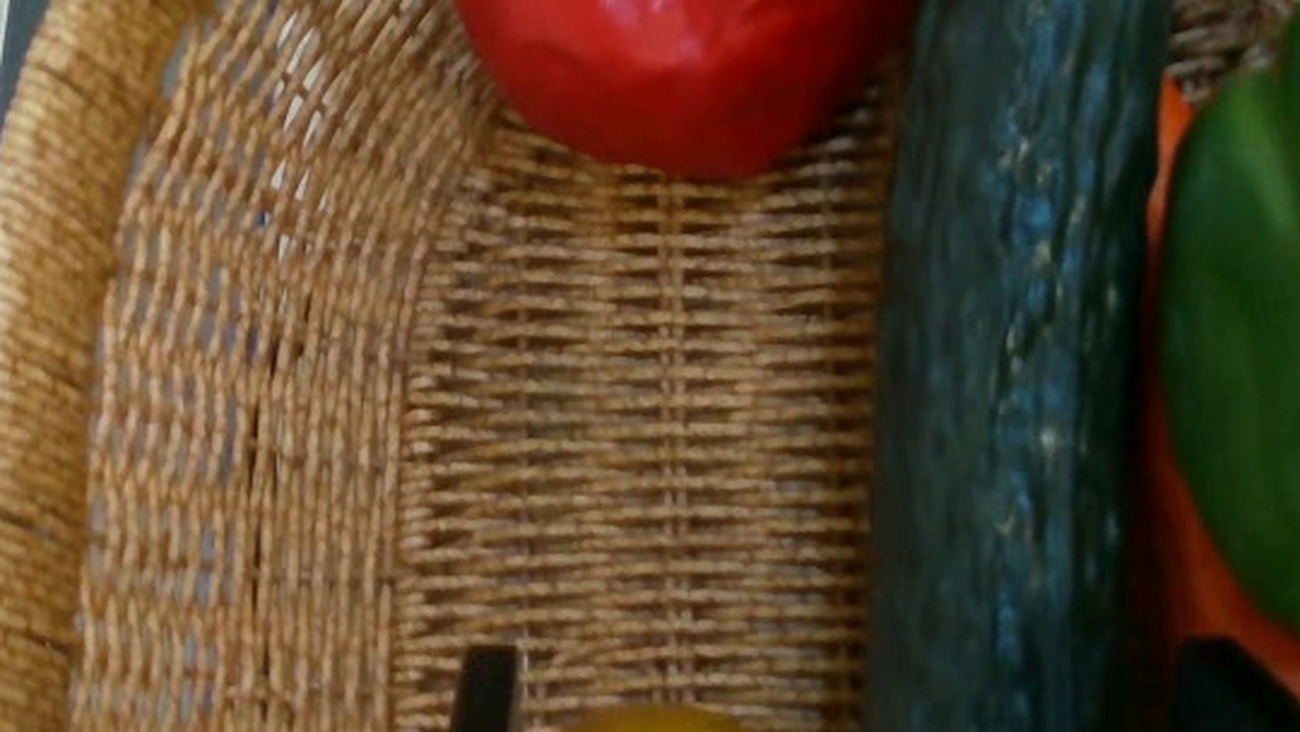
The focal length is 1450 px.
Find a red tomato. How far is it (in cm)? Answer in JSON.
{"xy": [663, 1], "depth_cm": 21.9}
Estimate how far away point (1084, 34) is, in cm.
19.0
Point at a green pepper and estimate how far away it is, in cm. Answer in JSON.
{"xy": [1267, 338], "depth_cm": 17.4}
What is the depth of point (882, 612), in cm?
20.5
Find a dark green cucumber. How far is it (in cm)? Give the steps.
Pixel: (1000, 456)
Edges: (878, 373), (1133, 389)
Apparent span = sqrt((1133 - 878)**2 + (389 - 373)**2) = 256 px
Actual span ~ 3.4 cm
Distance from the camera = focal length * actual span / apparent span = 1450 * 3.4 / 256 = 19.3 cm
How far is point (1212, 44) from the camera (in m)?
0.252
